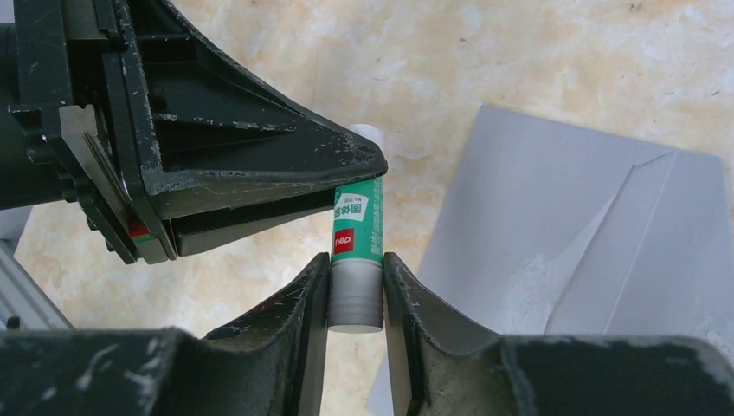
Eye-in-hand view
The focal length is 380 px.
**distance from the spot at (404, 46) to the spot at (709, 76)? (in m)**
0.183

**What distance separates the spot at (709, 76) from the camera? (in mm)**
199

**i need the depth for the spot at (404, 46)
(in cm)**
28.1

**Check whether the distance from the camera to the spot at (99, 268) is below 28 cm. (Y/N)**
N

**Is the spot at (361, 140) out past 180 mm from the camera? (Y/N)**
N

